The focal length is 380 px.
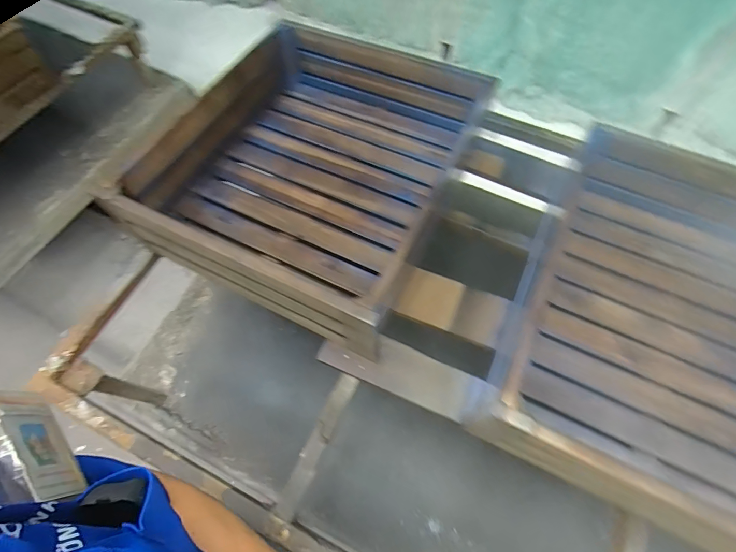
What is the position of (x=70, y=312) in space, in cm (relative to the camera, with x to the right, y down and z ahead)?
(-115.9, 14.2, 148.6)

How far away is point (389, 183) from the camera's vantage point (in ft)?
2.64

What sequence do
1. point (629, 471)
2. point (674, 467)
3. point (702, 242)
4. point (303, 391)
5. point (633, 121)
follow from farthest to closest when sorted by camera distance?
point (633, 121) > point (303, 391) > point (702, 242) > point (674, 467) > point (629, 471)

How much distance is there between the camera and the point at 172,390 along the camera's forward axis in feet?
3.17

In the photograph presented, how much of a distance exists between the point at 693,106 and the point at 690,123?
8.7cm

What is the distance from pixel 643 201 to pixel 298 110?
0.73 metres

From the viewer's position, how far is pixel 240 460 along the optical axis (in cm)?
89.5

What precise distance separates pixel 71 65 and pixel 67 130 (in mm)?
256

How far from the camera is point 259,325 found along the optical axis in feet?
3.42

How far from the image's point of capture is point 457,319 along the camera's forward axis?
27.06 inches

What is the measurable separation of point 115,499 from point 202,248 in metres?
0.40

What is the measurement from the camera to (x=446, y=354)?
2.630 feet

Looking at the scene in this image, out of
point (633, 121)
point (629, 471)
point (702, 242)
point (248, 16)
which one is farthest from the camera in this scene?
point (248, 16)

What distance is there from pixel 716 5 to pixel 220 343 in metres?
1.95

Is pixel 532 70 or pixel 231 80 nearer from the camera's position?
pixel 231 80

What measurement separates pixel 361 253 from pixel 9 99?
1.02 m

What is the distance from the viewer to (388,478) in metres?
0.86

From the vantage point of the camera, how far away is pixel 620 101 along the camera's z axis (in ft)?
5.44

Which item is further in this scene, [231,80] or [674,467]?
[231,80]

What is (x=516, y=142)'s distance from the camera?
0.86 m

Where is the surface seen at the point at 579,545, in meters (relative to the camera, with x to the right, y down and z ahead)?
(0.421, 0.538, 0.764)

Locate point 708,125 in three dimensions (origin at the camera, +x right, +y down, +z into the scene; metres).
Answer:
(1.471, -0.651, 1.656)

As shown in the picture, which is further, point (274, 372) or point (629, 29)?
point (629, 29)
